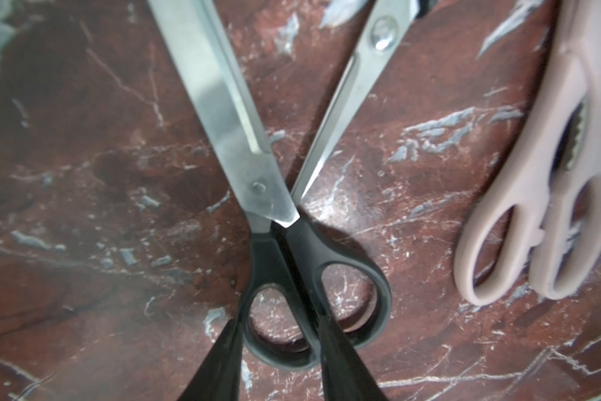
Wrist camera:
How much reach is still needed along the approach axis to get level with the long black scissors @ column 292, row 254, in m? 0.005 meters ahead.
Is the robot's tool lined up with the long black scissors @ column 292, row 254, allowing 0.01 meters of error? no
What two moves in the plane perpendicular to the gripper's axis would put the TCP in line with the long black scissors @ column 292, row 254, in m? You'd move 0.005 meters to the right and 0.032 meters up.
